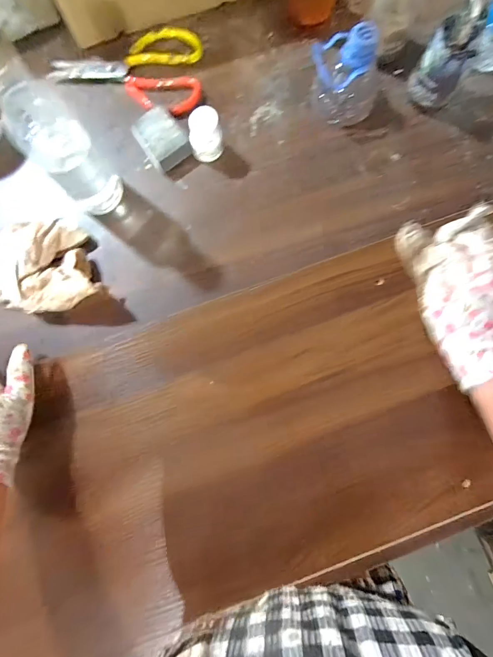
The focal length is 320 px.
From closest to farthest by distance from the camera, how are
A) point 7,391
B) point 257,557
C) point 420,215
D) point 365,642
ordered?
point 365,642 < point 7,391 < point 257,557 < point 420,215

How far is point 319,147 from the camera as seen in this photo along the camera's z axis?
434 mm

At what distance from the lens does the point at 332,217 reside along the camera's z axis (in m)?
0.430

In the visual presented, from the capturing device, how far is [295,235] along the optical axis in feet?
1.425

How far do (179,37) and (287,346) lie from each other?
1.472 ft

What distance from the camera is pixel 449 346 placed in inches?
14.31

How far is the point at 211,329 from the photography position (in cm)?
42.6

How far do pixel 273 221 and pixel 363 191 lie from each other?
12.7cm

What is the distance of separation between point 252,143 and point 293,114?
0.076 metres

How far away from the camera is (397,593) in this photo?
0.417 metres

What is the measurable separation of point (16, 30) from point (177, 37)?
0.212 meters

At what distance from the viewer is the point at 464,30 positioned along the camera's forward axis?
380 millimetres

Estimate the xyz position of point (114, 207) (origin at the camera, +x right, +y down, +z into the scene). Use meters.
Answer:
(-0.175, -0.160, 0.430)

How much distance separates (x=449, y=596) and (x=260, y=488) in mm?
1118

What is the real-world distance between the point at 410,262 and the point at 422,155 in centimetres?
17.0

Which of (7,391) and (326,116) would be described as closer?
(7,391)

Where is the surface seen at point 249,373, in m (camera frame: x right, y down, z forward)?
(0.004, 0.060, 0.428)

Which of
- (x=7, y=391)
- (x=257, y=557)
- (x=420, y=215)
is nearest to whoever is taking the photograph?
(x=7, y=391)

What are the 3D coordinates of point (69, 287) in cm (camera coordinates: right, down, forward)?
(-20.1, -4.6, 36.7)

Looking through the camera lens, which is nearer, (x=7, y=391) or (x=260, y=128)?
(x=7, y=391)

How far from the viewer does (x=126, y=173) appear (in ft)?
1.422

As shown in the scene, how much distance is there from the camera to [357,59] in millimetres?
384

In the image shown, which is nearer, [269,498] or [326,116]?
[269,498]
